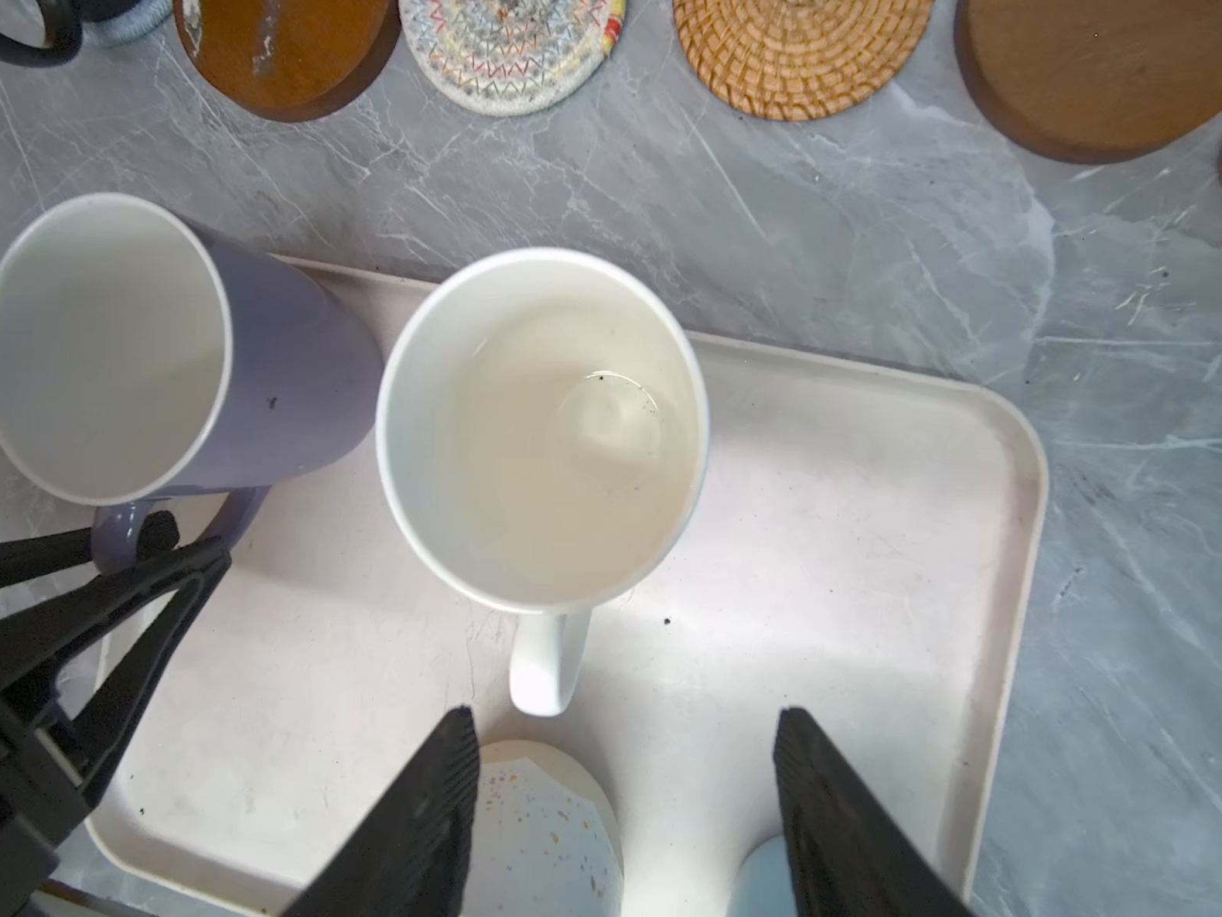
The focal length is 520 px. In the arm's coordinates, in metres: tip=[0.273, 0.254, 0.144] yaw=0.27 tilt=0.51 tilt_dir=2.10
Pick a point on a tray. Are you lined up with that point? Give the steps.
Tray: at (835, 593)
Going straight down, the gripper lands at: (672, 572)
Error right in the image: about 0.067 m
Error up in the image: about -0.006 m
Image right, in the arm's axes = (cos(yaw), sin(yaw)) = (cos(0.27), sin(0.27)) = (0.964, 0.267)
Image up, in the arm's axes = (-sin(yaw), cos(yaw)) = (-0.267, 0.964)
Move = error right * image right + error up * image up = 0.067 * (0.964, 0.267) + (-0.006) * (-0.267, 0.964) = (0.066, 0.012) m
Target = tip + move = (0.273, 0.254) + (0.066, 0.012) = (0.339, 0.266) m
Distance to move = sqrt(0.066^2 + 0.012^2) = 0.067 m
Lined up (within 0.02 m)? 0.067 >= 0.02, so no
